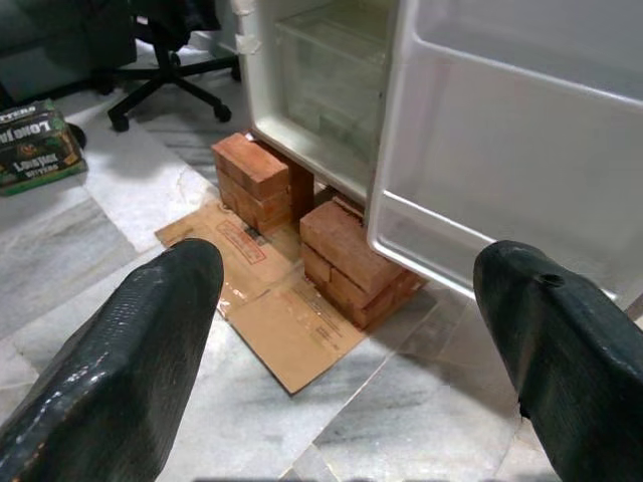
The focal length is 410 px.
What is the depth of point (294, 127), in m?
1.002
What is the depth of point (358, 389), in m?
0.828
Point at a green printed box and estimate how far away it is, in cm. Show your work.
Pixel: (39, 147)
Opposite edges: (40, 101), (43, 184)
Size in the image = sqrt((43 - 40)**2 + (184 - 101)**2) = 83 px
Real size ~ 25.1 cm
Depth = focal length * real size / size in the image = 410 * 25.1 / 83 = 124.0 cm
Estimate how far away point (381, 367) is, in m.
0.860
